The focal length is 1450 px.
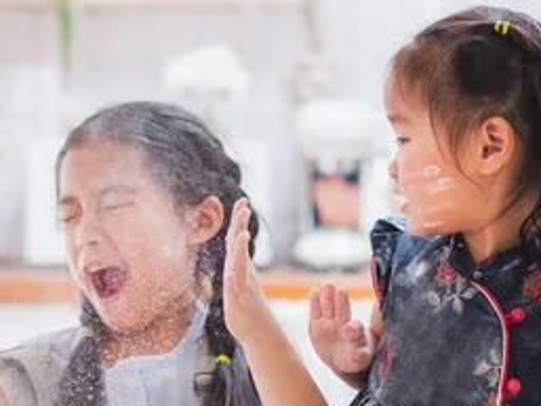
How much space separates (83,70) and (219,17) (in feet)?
0.86

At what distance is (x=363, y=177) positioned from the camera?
7.38ft

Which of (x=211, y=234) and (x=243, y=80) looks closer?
(x=211, y=234)

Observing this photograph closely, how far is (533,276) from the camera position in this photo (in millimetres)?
1020

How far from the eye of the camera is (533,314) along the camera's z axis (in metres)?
1.02

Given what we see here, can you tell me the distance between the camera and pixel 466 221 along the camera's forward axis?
100 centimetres

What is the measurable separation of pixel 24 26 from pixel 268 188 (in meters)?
0.58

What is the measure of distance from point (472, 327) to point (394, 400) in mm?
77

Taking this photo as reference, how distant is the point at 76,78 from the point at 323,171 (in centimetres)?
56

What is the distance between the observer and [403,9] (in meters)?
2.43

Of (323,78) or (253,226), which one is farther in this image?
(323,78)

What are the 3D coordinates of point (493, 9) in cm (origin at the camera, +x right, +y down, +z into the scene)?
(16, -14, 102)

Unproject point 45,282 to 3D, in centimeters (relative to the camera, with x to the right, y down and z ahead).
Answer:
(-20, 7, 126)

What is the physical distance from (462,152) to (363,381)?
0.67 feet

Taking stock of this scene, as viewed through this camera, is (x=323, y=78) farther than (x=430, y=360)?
Yes

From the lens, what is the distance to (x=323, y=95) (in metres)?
2.47

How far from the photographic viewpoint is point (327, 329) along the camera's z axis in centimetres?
104

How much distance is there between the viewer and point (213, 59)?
2.09 meters

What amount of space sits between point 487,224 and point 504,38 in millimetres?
131

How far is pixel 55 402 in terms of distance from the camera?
36.7 inches

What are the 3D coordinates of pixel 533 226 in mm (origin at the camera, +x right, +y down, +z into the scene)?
(185, 16, 1018)
